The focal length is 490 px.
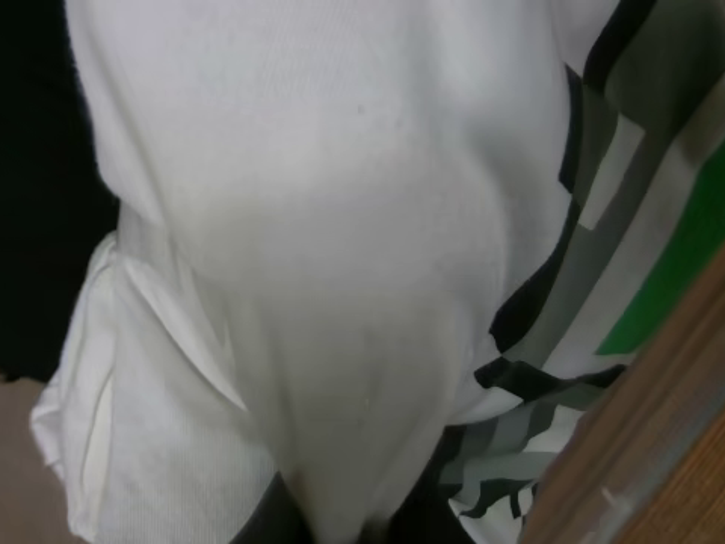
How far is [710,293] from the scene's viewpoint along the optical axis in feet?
0.796

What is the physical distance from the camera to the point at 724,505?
265 millimetres

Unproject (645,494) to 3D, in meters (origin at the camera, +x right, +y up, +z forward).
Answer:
(0.156, -0.123, 0.268)

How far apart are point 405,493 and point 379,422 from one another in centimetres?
1.5

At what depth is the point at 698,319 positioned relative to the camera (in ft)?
0.807

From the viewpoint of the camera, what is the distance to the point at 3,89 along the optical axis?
14.8 centimetres

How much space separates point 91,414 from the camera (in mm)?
120

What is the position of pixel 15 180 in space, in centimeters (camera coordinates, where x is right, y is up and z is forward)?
(-11.1, 2.9, 15.6)

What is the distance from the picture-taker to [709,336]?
0.248 meters

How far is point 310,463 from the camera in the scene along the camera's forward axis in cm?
7.3

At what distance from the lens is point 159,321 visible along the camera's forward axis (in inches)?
4.50

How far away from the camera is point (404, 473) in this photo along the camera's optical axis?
7.2 cm

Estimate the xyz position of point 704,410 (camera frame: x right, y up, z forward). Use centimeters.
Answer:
(18.0, -7.3, 25.6)
